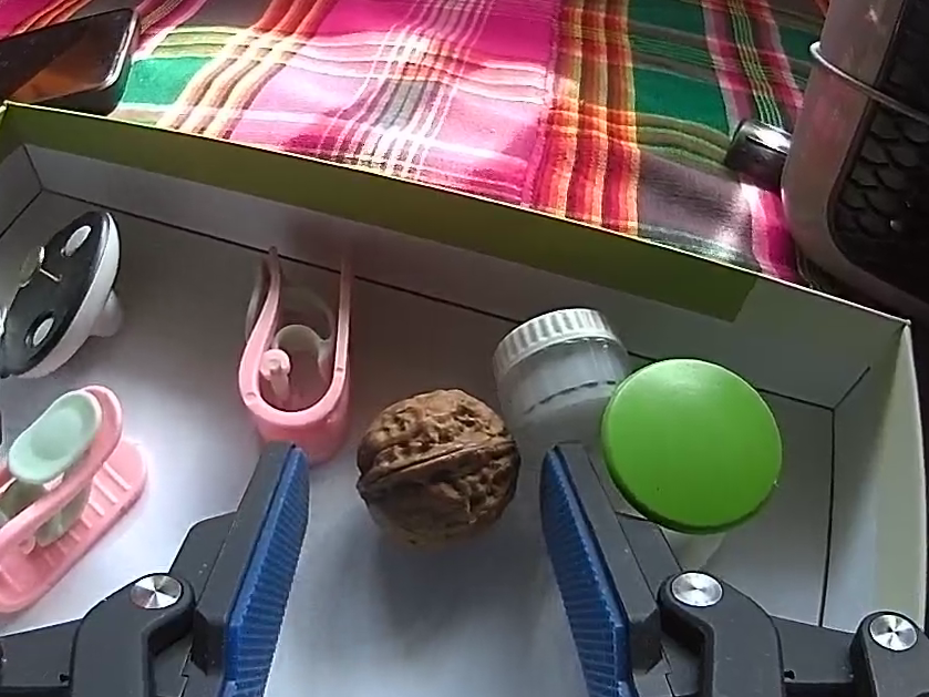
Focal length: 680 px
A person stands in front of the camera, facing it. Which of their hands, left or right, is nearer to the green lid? left
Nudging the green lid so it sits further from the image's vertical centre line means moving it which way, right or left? right
